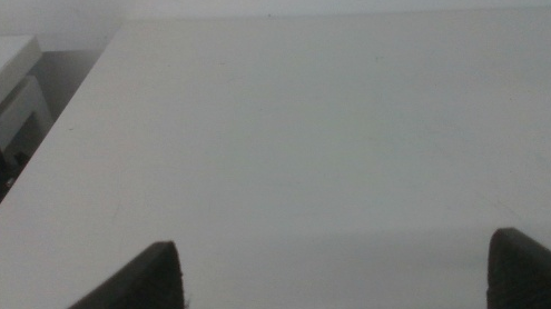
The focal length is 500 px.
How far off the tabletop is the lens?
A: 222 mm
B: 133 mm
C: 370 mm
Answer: A
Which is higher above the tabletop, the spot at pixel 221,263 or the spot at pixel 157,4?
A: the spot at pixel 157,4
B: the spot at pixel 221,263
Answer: A
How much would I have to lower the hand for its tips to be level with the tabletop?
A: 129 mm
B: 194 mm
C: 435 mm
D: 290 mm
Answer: A
